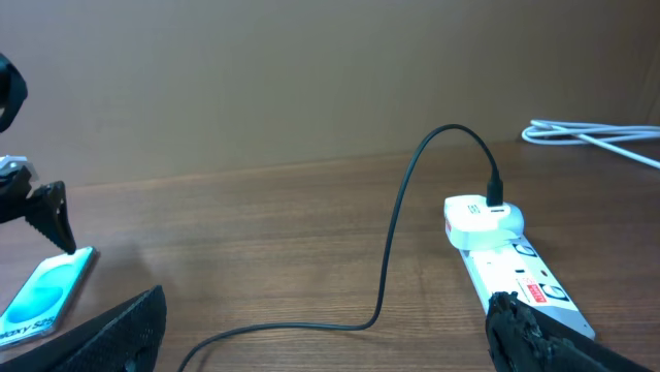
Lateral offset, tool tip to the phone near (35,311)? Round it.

Roughly 12 in left.

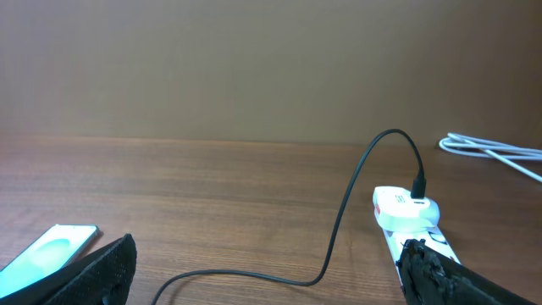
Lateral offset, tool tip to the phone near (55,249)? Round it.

Roughly 10 in left.

